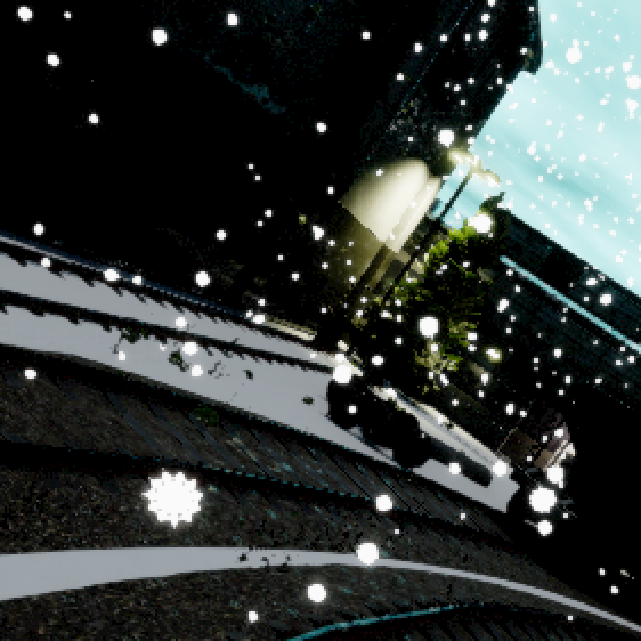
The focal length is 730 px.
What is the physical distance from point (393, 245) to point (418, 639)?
26.8m

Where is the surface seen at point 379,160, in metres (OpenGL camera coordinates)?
(2.41, 5.85, -29.09)

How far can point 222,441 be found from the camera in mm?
11160

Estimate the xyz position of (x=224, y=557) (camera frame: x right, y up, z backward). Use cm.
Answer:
(-104, -265, -786)

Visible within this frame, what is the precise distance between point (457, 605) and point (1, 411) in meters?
6.27

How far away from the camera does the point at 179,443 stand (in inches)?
393

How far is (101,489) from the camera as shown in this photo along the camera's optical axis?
7.43m

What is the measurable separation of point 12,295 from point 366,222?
2174cm

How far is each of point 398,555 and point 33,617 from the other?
7230 mm

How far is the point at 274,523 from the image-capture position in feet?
30.9

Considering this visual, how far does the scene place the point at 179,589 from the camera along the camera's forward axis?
21.8 ft

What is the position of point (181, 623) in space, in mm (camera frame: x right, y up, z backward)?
(-1173, -2600, -6007)

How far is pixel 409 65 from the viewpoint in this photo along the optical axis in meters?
22.9

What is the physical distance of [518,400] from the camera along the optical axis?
34589 millimetres

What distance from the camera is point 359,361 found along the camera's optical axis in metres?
34.5

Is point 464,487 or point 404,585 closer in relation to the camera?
point 404,585

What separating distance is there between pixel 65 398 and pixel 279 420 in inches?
251

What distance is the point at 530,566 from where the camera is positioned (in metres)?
15.9

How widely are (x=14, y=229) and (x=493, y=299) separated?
81.2 feet
